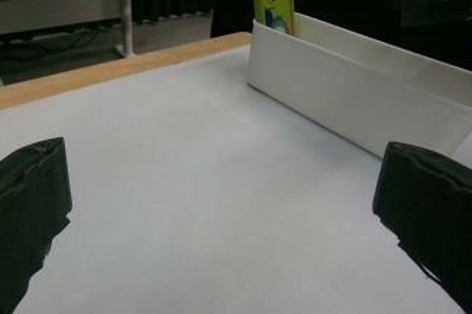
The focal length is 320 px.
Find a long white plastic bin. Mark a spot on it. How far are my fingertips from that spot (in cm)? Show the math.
Where the fingertips would meet: at (219, 161), depth ≈ 11.4 cm
Long white plastic bin: at (378, 93), depth ≈ 33.2 cm
Ahead = object depth - fingertip depth = 33.2 - 11.4 = 21.8 cm
Right of the fingertips ≈ 18.8 cm
Down from the fingertips ≈ -5.8 cm
Distance = √(ahead² + right² + down²) = √(21.8² + 18.8² + (-5.8)²) = 29.4 cm
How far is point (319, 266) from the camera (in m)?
0.250
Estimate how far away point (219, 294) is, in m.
0.226
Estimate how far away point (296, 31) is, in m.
0.474
